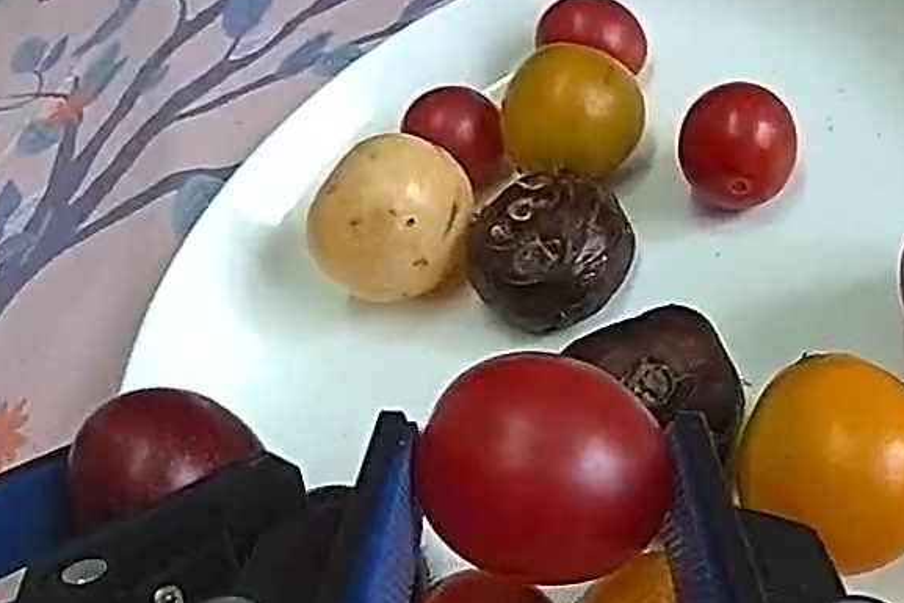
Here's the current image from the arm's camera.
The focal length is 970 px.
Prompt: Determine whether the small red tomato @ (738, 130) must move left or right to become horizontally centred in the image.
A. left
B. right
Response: A

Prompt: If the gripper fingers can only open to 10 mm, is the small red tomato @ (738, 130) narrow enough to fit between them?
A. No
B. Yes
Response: A

